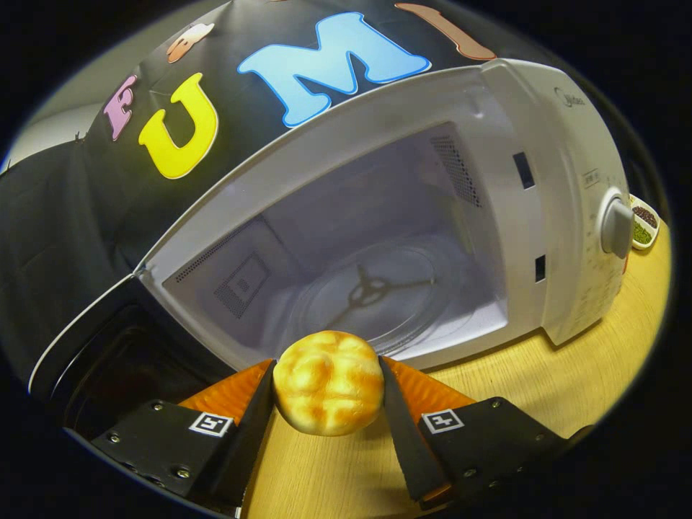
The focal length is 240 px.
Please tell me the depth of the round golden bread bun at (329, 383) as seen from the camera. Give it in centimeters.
10.1 cm.
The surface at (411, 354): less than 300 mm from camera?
Yes.
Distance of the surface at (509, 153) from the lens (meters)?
0.085 m.
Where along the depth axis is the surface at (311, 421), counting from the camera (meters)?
0.087 m.
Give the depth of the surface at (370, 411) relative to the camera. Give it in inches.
3.7 in.
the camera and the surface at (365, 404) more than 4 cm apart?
Yes.
